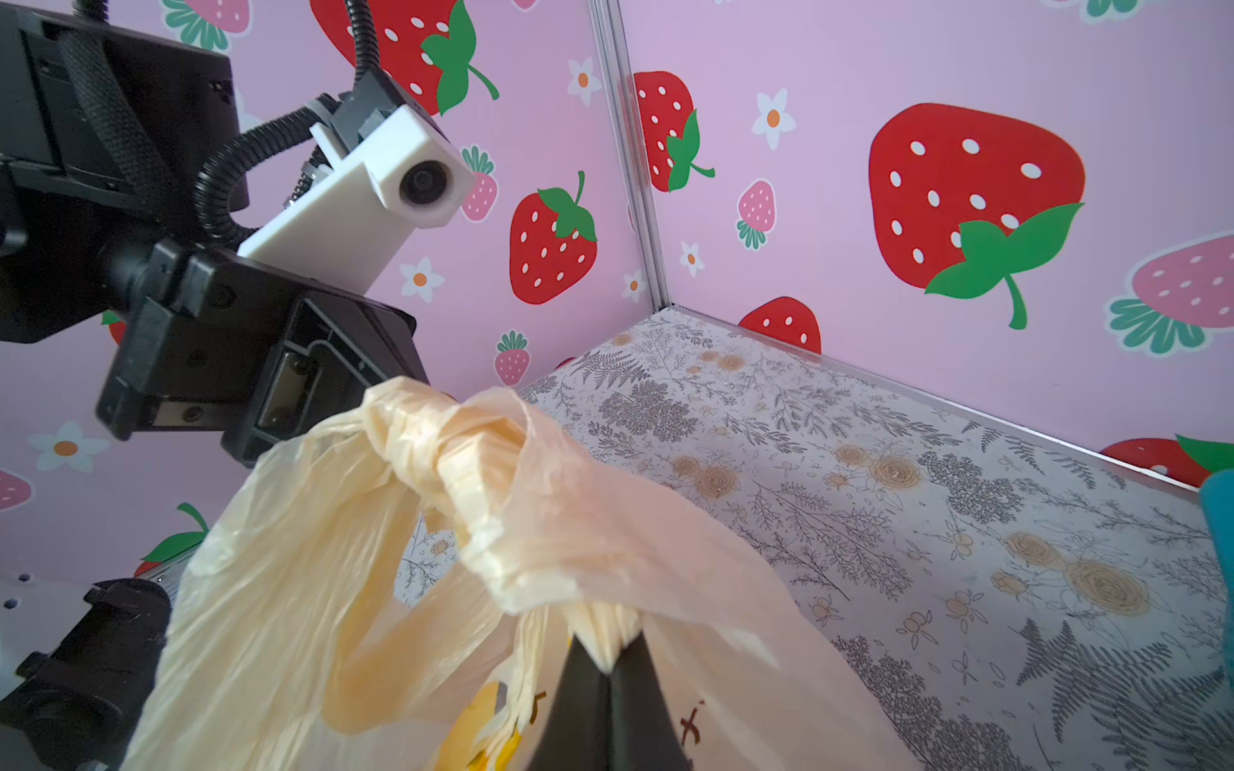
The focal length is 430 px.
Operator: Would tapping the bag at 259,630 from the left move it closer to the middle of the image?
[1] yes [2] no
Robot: 1
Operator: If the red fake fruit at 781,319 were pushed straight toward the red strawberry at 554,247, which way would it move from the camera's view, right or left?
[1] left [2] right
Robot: 1
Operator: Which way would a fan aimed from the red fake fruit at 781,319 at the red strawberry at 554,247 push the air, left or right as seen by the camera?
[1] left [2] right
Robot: 1
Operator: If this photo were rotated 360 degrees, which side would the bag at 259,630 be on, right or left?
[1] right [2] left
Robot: 2
